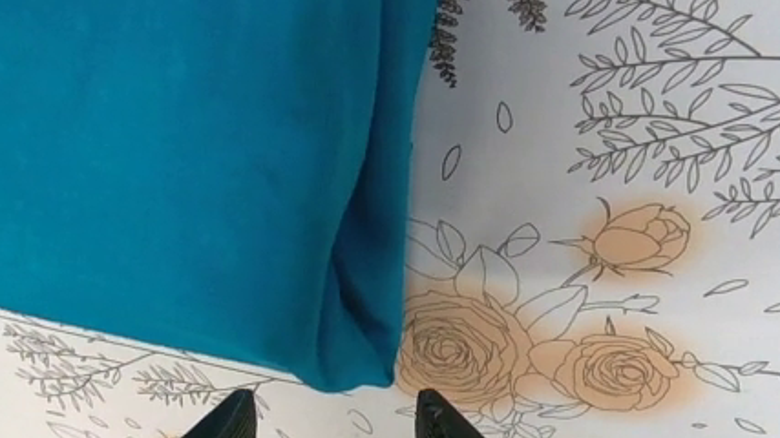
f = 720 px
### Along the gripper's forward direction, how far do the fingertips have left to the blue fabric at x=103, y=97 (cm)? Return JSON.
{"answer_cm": 4.7}

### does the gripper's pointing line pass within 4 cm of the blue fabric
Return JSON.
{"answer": false}

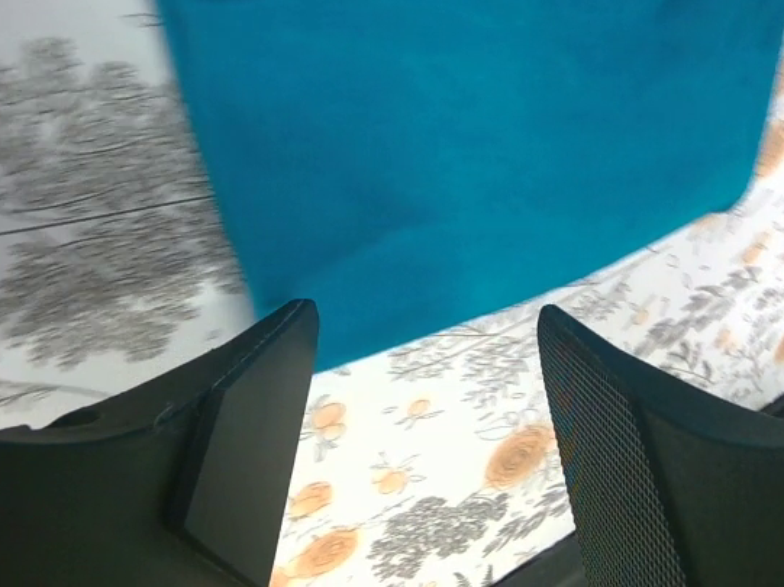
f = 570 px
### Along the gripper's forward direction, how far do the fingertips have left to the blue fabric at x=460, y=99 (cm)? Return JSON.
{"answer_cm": 6.0}

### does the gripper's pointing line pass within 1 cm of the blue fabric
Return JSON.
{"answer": false}

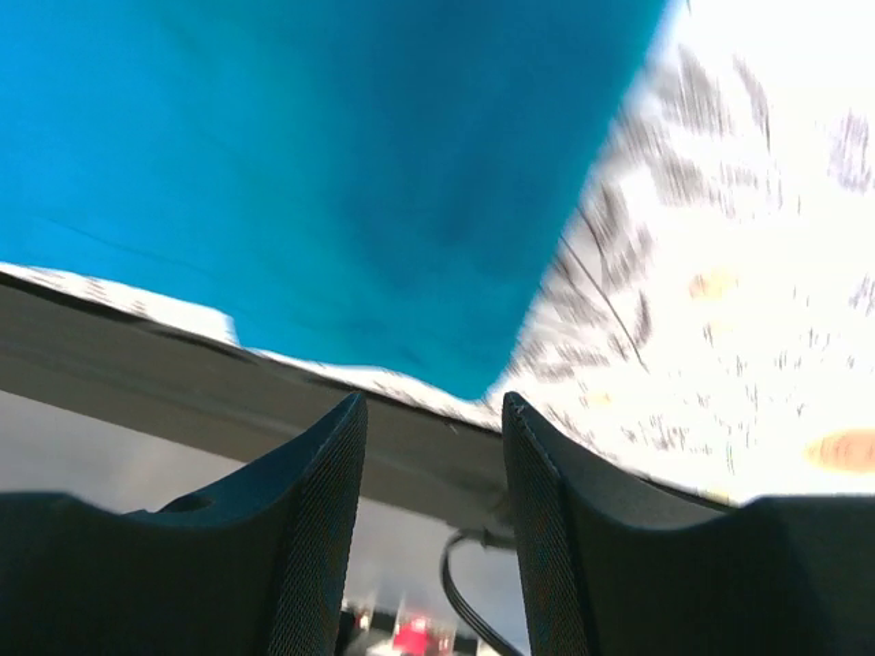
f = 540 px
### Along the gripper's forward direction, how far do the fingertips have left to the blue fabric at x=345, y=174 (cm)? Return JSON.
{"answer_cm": 3.8}

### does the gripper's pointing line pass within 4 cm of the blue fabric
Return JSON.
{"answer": false}

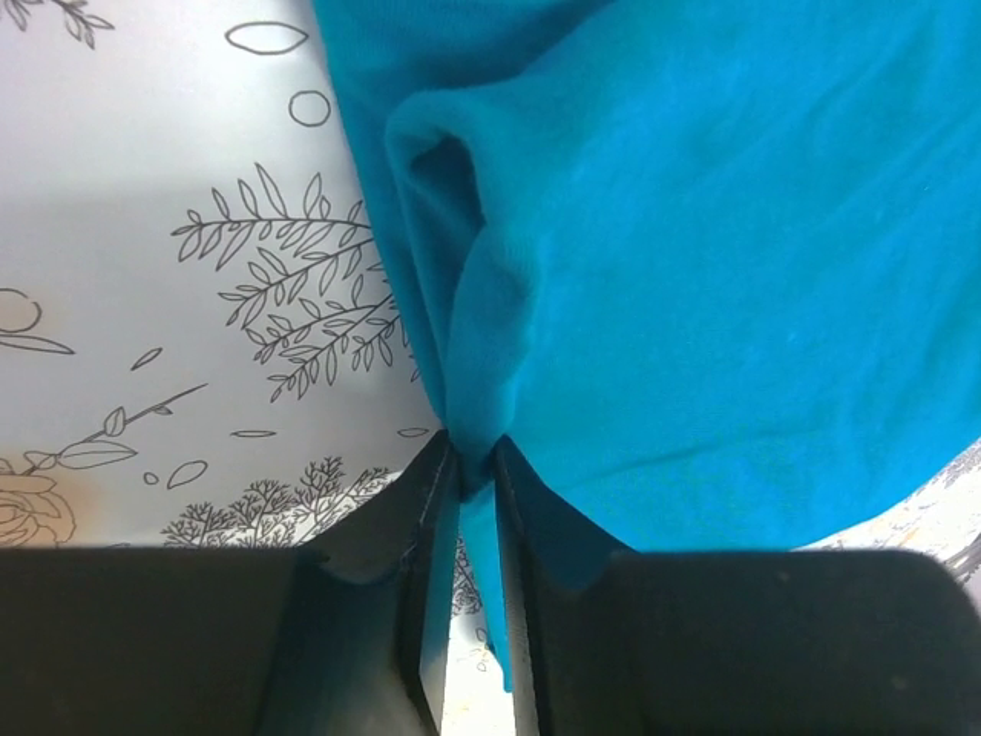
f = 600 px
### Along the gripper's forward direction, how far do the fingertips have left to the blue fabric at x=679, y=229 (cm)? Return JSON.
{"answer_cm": 2.3}

